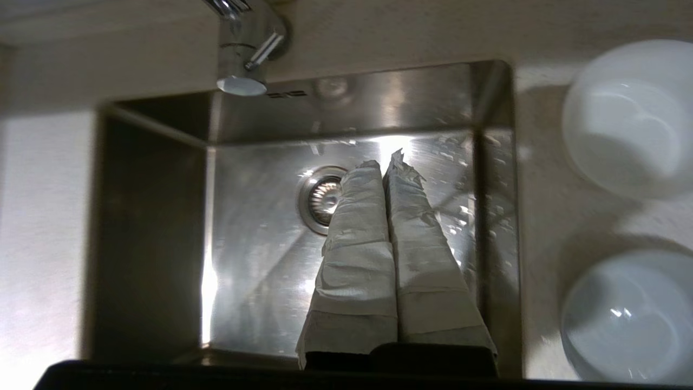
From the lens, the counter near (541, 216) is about 30.7cm away.
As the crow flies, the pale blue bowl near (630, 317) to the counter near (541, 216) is 10.3cm.
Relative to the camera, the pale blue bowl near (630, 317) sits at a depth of 27.8cm.
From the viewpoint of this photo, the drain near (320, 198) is 58.7cm away.
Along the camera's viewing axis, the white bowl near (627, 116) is 29.2cm out.
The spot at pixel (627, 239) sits 28.6cm from the camera.
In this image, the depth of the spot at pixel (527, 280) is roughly 30.6cm.
